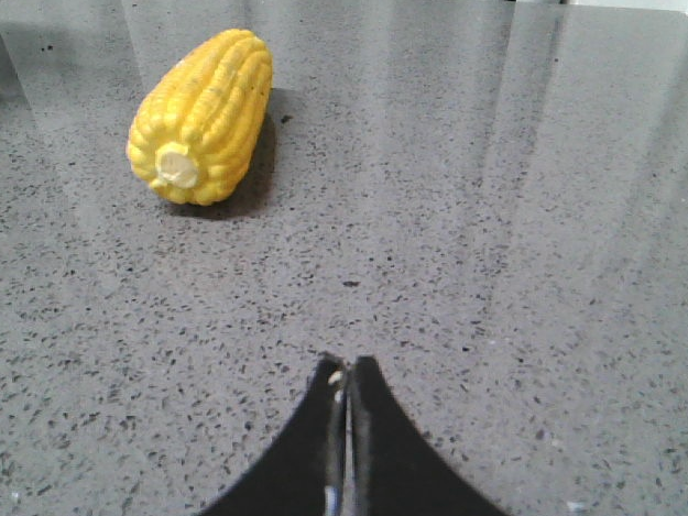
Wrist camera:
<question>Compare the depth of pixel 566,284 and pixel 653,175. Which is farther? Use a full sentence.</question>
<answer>Checking pixel 566,284 against pixel 653,175, the farther from the camera turns out to be pixel 653,175.</answer>
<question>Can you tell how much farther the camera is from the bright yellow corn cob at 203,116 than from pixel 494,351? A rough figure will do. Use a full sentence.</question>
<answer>The depth of the bright yellow corn cob at 203,116 exceeds that of pixel 494,351 by 3 cm.</answer>
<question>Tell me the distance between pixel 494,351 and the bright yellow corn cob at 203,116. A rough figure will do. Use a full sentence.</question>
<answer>The direct distance between pixel 494,351 and the bright yellow corn cob at 203,116 works out to 14 cm.</answer>
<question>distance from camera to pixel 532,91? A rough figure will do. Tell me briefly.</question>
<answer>The distance from the camera to pixel 532,91 is 38 cm.</answer>
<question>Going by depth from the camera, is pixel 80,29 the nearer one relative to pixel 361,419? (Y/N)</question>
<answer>N</answer>
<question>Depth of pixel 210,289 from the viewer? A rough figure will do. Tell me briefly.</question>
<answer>The camera is separated from pixel 210,289 by 20 cm.</answer>
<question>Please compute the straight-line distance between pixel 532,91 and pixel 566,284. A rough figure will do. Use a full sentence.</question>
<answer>The real-world distance between pixel 532,91 and pixel 566,284 is approximately 21 cm.</answer>
